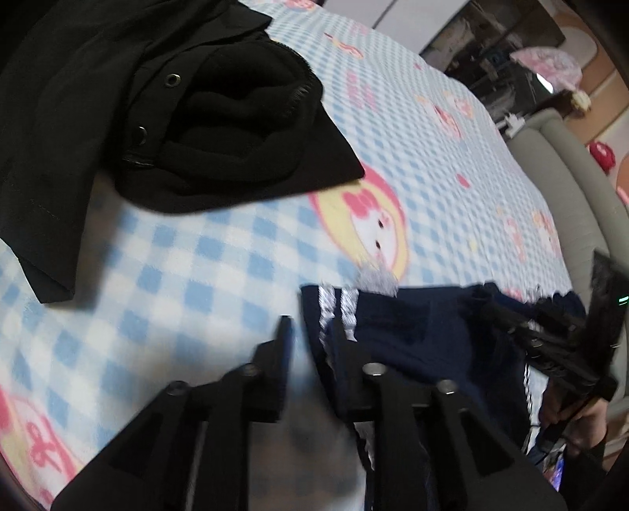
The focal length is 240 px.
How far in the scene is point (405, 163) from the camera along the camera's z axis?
277 mm

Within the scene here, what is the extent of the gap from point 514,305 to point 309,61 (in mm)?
453

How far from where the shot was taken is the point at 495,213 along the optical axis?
0.41 m

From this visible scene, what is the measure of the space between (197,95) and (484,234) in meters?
0.41

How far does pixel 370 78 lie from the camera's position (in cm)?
39.0

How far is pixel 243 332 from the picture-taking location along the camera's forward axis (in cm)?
11.3

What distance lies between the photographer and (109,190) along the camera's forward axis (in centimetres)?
10.6

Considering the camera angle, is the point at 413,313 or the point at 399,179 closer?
the point at 413,313

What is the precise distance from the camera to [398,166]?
0.862 feet

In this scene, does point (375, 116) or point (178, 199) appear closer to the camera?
point (178, 199)

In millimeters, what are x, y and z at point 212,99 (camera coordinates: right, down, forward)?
(-58, -98, 113)

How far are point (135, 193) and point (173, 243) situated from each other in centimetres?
4.3

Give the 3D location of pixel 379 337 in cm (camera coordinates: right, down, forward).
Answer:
(4.4, 4.8, 14.6)

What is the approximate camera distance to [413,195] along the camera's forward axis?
24.9cm

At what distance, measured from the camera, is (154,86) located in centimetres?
9.0

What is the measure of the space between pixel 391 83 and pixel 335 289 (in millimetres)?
557

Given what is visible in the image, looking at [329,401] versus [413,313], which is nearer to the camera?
[329,401]

